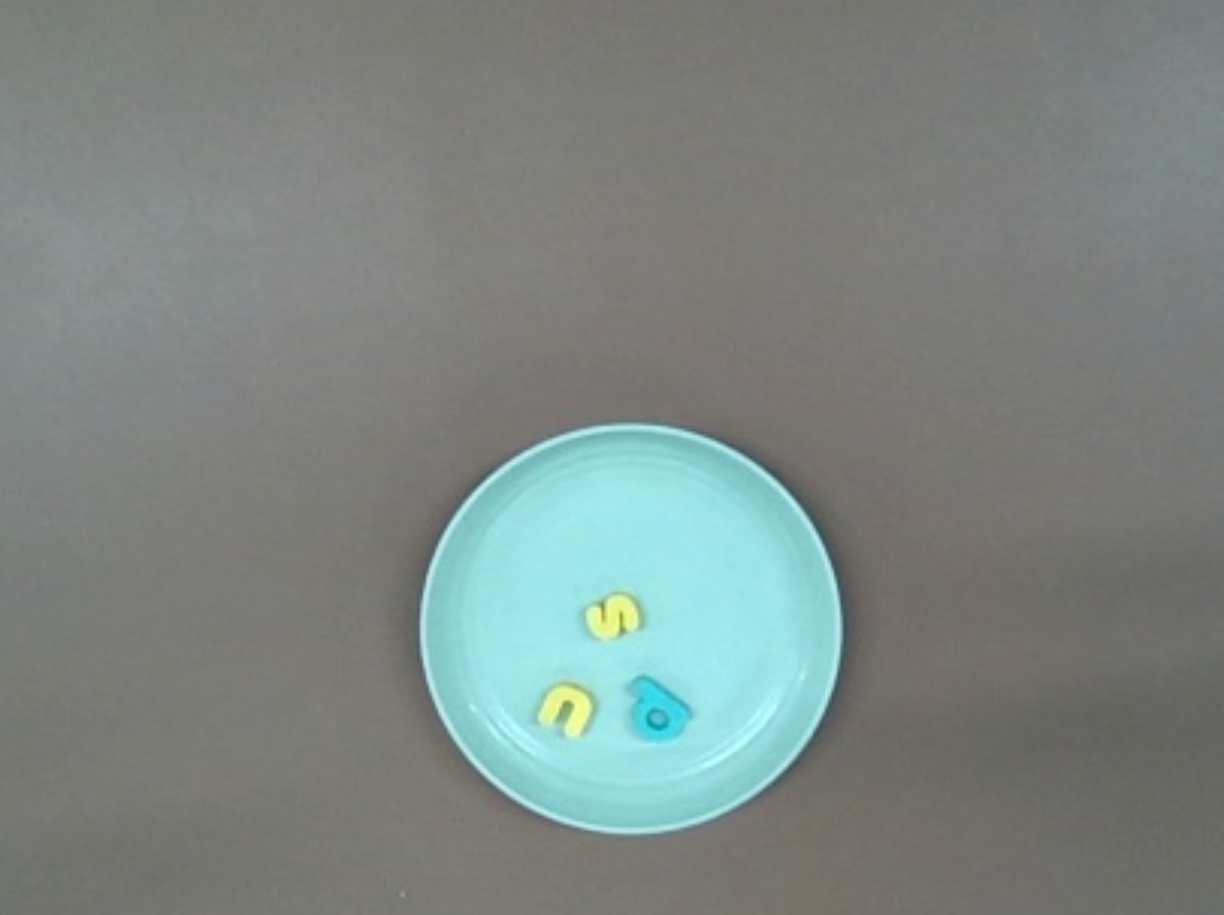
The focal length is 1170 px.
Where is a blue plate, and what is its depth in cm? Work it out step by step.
Pixel: (696, 699)
Edges: (421, 629), (841, 629)
Size in pixels = 841 - 421 = 420 px
Actual size ≈ 19.9 cm
Depth = focal length · actual size / size in pixels = 1170 · 19.9 / 420 = 55.4 cm
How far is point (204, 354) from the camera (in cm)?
56.1
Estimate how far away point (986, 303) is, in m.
0.546
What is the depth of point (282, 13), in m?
0.535
